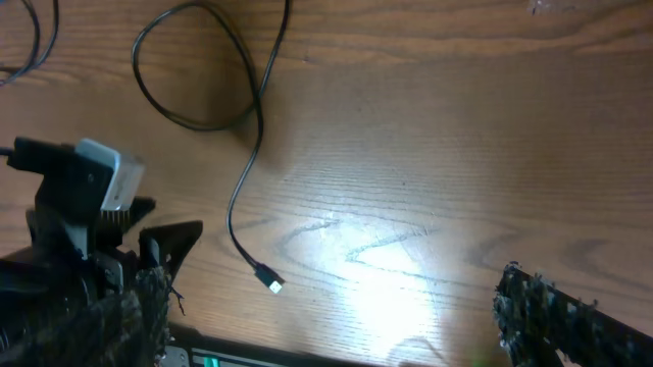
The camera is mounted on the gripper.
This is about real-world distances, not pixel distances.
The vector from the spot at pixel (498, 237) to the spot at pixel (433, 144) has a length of 4.9 inches.
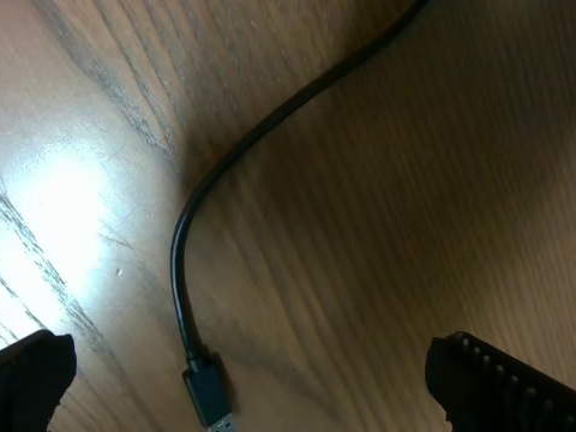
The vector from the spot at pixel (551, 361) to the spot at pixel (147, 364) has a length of 8.2 inches.
